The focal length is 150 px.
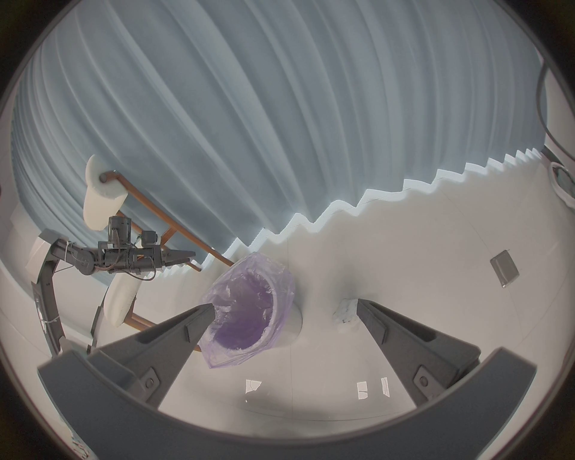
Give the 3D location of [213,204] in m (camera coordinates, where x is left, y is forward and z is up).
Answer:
(0.327, 0.648, 0.116)

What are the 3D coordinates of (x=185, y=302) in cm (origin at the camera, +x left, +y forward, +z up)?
(60.4, 76.5, -43.0)

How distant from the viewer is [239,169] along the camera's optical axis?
54.8 centimetres

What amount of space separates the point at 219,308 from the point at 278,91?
2.135 feet

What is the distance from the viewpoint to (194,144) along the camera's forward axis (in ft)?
1.61

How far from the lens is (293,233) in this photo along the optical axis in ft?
2.54

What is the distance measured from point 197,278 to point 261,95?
966 mm

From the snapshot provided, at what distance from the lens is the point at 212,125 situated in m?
0.42

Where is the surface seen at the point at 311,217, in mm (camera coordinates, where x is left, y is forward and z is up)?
(-108, 701, 57)

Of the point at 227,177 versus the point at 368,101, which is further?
the point at 227,177

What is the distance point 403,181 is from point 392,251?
334 mm

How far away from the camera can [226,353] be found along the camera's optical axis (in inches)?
10.96

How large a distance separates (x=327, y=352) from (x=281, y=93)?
31.58 inches

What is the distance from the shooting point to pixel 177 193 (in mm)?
609

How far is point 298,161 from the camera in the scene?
1.762 feet

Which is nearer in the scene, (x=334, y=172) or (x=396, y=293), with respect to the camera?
(x=396, y=293)

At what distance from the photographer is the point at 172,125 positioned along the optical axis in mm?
411

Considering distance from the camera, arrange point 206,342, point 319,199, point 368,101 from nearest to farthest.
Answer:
1. point 206,342
2. point 368,101
3. point 319,199

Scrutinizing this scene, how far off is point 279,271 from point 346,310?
8.97 inches

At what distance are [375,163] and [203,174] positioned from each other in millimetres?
696

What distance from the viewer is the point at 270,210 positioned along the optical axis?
2.266ft

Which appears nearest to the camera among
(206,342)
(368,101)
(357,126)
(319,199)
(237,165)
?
(206,342)
